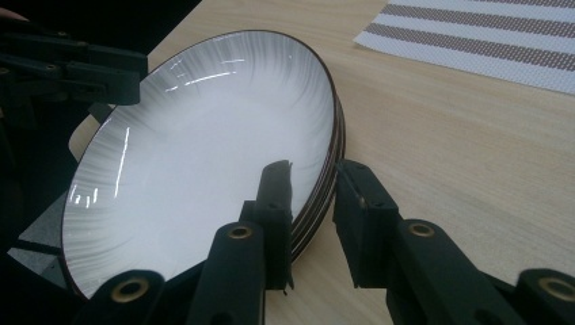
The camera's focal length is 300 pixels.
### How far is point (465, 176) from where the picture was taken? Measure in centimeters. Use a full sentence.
Seen from the camera, point (465, 176) lies at a depth of 14.9 cm.

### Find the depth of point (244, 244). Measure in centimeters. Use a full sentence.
The distance between the lens and point (244, 244) is 6.3 cm.

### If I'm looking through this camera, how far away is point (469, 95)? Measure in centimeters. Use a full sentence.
From where the picture was taken, point (469, 95) is about 16.9 cm away.

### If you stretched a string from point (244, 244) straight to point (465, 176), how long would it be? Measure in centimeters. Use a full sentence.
A straight line from point (244, 244) to point (465, 176) would be 13.2 cm long.

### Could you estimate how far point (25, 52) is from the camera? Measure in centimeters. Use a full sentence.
From the viewpoint of this photo, point (25, 52) is 20.4 cm away.

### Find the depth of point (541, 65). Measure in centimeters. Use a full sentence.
In this image, the depth of point (541, 65) is roughly 16.0 cm.

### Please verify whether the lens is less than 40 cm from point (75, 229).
Yes

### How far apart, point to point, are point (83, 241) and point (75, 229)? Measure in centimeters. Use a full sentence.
As the crow flies, point (83, 241) to point (75, 229) is 1.2 cm.

